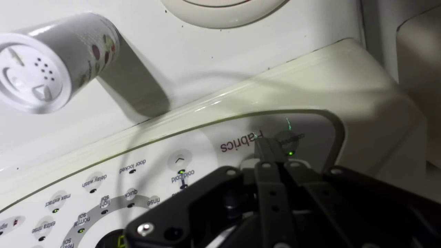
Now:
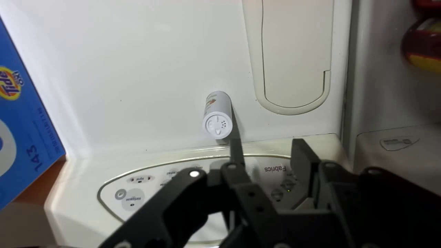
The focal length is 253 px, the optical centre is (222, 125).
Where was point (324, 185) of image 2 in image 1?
on the gripper
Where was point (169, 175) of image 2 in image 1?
[49, 208]
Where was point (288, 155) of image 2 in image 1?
[265, 106]
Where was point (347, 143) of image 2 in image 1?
[379, 53]
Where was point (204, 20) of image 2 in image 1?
out of view
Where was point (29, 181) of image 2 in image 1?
out of view
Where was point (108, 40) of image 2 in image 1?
out of view
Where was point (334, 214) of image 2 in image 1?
on the gripper
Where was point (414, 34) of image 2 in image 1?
out of view
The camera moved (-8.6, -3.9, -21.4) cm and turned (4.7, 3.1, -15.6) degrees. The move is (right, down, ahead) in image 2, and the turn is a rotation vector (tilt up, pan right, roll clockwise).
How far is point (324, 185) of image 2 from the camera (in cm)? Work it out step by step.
In image 1: it moves with the camera, so can't triangulate
Depth ≈ 11.6 cm
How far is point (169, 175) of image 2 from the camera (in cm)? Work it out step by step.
In image 1: (49, 208)
Lens distortion: small
Without the rotation = (49, 208) rotated by (-4.7, -3.1, 15.6) degrees = (4, 180)
Parallax in x = 4 − 169 = -165 px
Pixels from centre = 4 − 222 = -218 px
Depth = (focal length × move right − pixels from centre × move ahead) ÷ parallax = (253 × (-8.6) − (-218) × (-21.4)) ÷ (-165) = (-2175.8 − 4665.2) ÷ (-165) = -6841 ÷ (-165) = 41.5 cm
